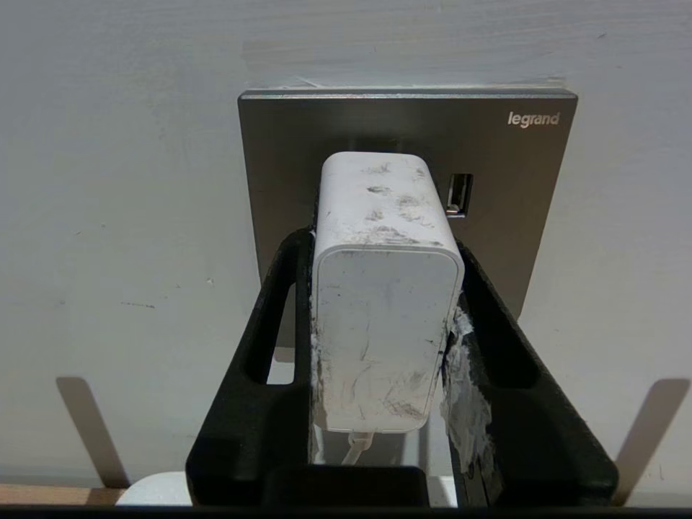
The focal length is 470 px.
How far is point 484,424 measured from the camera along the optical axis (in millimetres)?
78

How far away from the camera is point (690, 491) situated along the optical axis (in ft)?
0.688

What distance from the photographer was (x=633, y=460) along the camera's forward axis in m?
0.200

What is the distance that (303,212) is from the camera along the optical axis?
0.132 metres

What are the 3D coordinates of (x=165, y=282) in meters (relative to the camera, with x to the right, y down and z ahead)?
(-0.061, 0.008, 0.157)

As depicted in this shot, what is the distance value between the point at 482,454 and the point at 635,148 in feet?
0.330

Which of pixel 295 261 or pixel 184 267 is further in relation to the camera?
pixel 184 267

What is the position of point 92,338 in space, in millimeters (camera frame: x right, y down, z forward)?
(-95, 30, 172)

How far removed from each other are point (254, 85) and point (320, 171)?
2.9 centimetres

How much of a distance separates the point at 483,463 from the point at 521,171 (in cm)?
7.8

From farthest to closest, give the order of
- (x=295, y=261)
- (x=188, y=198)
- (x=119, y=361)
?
(x=119, y=361), (x=188, y=198), (x=295, y=261)

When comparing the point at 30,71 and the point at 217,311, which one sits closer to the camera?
the point at 30,71

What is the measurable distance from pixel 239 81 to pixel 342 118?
0.030 meters

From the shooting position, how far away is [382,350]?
10.3cm

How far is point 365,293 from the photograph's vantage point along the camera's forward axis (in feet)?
0.315

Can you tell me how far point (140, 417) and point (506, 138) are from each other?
0.576 ft

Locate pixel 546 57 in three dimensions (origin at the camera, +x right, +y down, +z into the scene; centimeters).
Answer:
(5.0, -5.1, 11.9)

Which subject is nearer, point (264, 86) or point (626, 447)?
point (264, 86)

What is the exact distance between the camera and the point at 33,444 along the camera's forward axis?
20.5cm

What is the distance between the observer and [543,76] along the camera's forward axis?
0.400 feet

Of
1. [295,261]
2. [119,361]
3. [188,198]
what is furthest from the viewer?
[119,361]

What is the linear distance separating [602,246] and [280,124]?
0.342ft

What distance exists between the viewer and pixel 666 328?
0.535 feet
